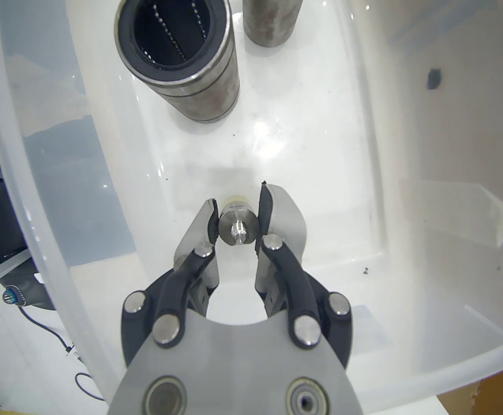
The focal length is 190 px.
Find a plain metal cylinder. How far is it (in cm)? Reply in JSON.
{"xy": [271, 19], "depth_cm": 10.8}
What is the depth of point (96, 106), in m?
0.147
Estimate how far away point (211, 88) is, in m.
0.093
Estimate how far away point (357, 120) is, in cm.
14.2
